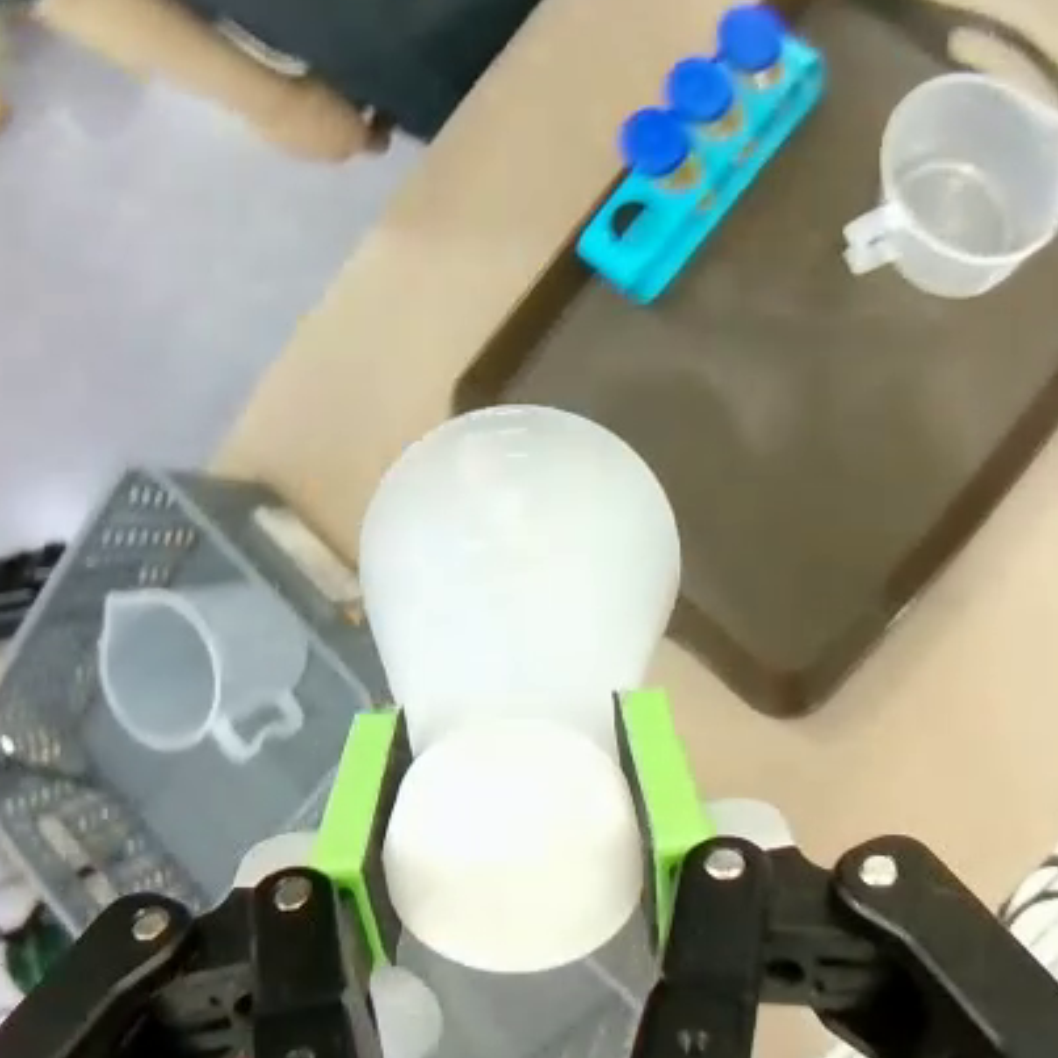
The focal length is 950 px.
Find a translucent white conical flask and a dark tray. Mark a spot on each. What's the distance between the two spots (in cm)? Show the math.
Translucent white conical flask: at (518, 547), depth ≈ 18.7 cm
Dark tray: at (833, 423), depth ≈ 51.2 cm
Gap across the image ≈ 22.1 cm
Depth gap = 51.2 − 18.7 = 32.5 cm
Total distance = √(gap across the image² + depth gap²) = √(22.1² + 32.5²) = 39.3 cm
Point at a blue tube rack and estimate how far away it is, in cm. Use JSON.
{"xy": [652, 221], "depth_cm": 49.8}
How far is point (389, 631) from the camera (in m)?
0.188
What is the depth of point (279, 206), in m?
1.691
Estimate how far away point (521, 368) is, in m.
0.586
